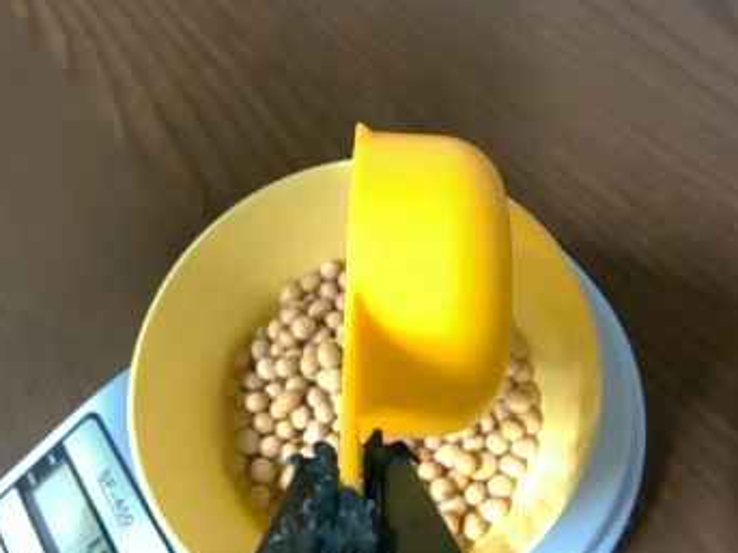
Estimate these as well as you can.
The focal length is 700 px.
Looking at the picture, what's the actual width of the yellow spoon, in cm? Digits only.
2.6

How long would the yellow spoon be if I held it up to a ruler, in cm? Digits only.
5.0

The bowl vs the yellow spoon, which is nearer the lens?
yellow spoon

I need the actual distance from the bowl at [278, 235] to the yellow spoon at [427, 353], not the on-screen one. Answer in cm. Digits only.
11.3

